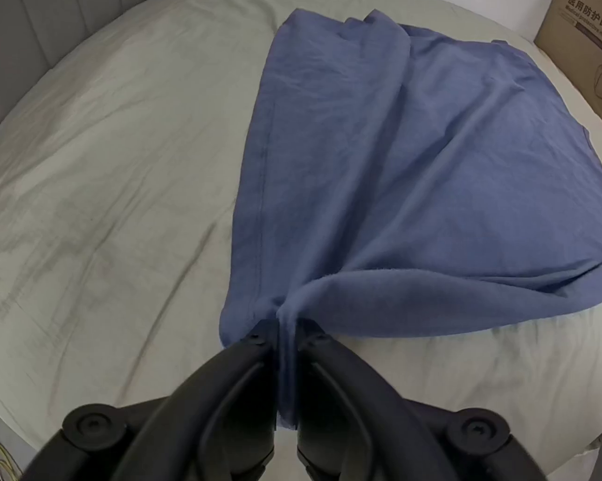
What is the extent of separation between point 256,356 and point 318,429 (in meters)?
0.036

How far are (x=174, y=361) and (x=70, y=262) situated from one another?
0.373 ft

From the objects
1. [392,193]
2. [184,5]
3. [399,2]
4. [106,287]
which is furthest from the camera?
[399,2]

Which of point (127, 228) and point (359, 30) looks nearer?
point (127, 228)

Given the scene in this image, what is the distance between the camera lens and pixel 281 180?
0.189 m

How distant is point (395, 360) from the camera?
14.5 cm

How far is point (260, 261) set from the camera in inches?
6.43

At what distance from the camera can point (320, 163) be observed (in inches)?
7.78

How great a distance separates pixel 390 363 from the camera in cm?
14.4

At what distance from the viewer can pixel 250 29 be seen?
0.306 m

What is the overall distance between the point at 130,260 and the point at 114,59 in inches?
14.11

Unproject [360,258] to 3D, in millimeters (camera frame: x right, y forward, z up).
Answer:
(38, 167, -12)

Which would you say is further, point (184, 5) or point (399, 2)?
point (399, 2)

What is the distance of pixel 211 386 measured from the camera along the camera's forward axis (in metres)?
0.065

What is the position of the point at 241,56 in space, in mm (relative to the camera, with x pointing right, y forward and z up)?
(-72, 268, 227)

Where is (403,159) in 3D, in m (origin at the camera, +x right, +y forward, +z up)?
(0.087, 0.206, 0.066)

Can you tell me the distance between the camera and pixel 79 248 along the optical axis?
0.156 metres

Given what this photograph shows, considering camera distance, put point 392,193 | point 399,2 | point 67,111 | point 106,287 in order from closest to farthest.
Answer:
point 106,287 < point 392,193 < point 67,111 < point 399,2

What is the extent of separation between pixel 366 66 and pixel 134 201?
0.930 feet

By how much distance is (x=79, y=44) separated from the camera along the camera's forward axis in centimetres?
32.8

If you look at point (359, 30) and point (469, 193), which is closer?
point (469, 193)

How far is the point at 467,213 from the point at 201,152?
0.225m

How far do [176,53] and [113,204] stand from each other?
24.8 cm
